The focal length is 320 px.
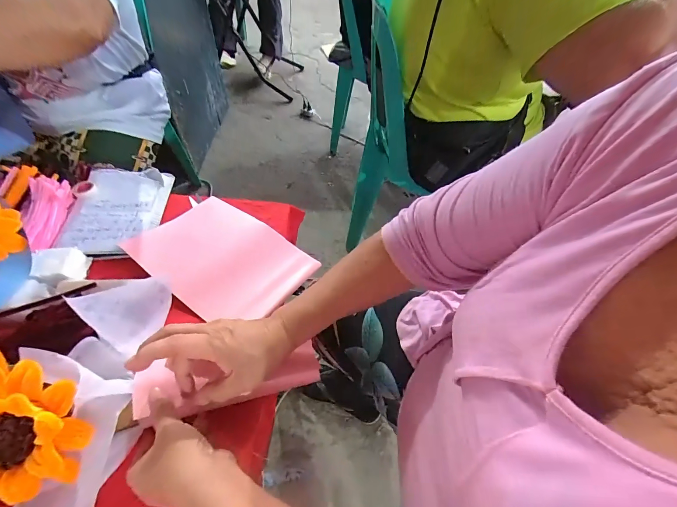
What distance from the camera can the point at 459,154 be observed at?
2.159 ft

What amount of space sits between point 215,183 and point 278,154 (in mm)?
300

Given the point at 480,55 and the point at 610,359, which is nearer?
the point at 610,359

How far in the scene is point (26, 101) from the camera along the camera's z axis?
0.635 m

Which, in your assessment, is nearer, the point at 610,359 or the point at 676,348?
the point at 676,348

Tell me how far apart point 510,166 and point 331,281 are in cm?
19.8

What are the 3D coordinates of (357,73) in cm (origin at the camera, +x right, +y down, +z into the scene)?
(7.0, -67.5, 119.6)

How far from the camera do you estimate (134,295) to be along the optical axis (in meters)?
0.343

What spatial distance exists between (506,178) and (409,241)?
0.110m

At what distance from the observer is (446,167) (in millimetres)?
685

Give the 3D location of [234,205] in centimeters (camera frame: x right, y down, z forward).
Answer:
(-18.6, -8.7, 57.1)

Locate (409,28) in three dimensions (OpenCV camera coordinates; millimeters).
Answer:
(148, -472, 668)

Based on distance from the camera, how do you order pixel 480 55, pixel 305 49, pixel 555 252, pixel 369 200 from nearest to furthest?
1. pixel 555 252
2. pixel 480 55
3. pixel 369 200
4. pixel 305 49

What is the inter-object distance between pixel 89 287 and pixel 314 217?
0.805 m

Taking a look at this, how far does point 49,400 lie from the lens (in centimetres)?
27.8

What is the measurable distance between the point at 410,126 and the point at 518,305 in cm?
53.3

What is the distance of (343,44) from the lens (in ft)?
3.615

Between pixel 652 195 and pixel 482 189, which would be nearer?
pixel 652 195

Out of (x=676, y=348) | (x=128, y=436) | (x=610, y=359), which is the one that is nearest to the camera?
(x=676, y=348)

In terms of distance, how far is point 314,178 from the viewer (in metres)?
1.356

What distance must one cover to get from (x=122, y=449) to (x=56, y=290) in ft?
0.799

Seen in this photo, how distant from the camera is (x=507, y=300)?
0.230 metres

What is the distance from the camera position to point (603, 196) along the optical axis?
0.608 feet
